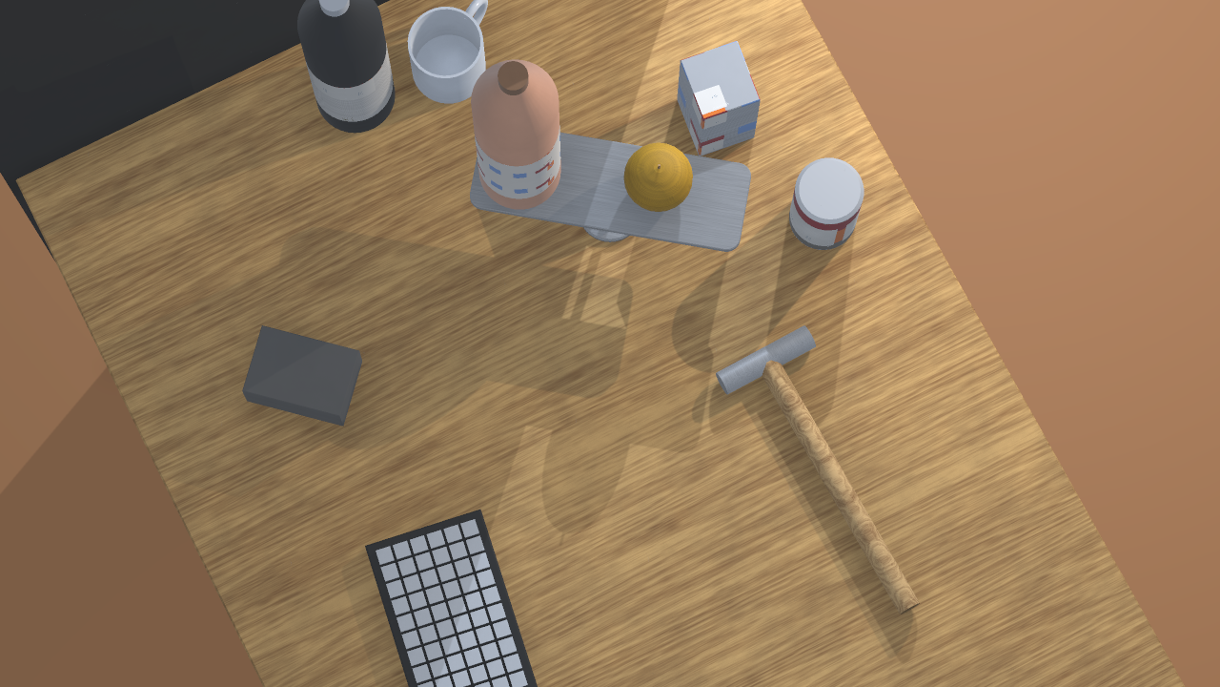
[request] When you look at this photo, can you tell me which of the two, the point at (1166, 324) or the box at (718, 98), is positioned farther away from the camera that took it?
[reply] the point at (1166, 324)
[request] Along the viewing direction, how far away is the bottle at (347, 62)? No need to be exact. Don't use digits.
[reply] three hundred twenty-six centimetres
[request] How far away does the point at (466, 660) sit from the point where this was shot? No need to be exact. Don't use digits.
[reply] three hundred thirty-two centimetres
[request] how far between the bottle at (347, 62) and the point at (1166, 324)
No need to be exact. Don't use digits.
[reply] one hundred fifty-two centimetres
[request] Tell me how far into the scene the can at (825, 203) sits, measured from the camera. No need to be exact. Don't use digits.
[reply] three hundred thirty-five centimetres
